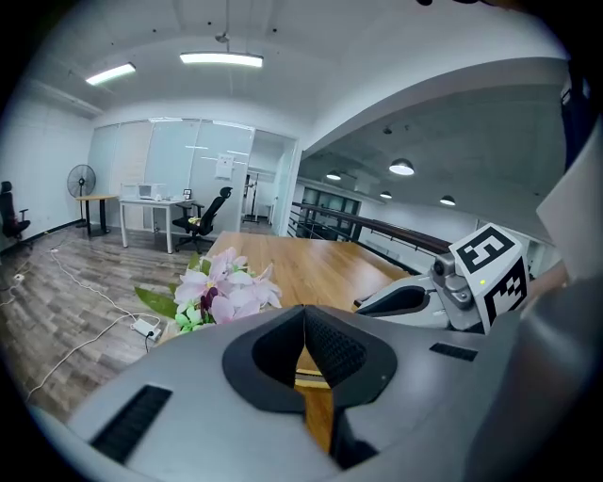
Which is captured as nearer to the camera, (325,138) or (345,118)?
(345,118)

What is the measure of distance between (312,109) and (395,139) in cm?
219.4

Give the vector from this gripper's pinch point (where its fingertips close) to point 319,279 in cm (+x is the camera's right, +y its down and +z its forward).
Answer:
(6.0, 9.9, 40.8)

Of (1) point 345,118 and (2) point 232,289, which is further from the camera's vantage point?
(1) point 345,118

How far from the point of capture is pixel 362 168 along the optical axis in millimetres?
5165

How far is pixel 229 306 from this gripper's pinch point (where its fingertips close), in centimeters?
7.7

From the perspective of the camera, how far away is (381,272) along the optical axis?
2.200 feet

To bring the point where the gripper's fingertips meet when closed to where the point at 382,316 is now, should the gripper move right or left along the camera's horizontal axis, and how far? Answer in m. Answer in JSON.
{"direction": "right", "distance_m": 0.085}

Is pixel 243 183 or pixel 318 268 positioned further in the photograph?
pixel 243 183

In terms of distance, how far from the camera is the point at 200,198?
2473 millimetres

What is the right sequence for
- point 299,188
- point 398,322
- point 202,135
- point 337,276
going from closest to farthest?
1. point 398,322
2. point 337,276
3. point 202,135
4. point 299,188

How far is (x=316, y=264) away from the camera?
2.111ft

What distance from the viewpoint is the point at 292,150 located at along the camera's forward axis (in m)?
2.87

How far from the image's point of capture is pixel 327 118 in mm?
2044

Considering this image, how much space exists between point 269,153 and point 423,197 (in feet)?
16.61

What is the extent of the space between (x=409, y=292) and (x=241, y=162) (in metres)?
3.21

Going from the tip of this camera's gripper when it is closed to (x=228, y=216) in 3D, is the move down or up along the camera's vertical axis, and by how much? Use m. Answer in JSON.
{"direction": "up", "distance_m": 0.530}

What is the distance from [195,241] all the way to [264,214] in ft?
10.48

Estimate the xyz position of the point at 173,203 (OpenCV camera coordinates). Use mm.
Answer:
(-1872, -512, 1638)

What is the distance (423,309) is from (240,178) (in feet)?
10.41

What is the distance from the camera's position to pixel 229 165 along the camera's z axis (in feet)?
8.19

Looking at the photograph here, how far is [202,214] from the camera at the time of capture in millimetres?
2567

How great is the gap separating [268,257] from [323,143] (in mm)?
2654

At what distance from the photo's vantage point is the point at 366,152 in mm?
3862

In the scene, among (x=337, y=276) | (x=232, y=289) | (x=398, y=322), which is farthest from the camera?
(x=337, y=276)

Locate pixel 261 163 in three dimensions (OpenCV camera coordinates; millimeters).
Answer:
(-1086, -2046, 3510)

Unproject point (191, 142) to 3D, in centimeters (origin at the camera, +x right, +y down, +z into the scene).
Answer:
(-217.5, -190.9, 207.1)
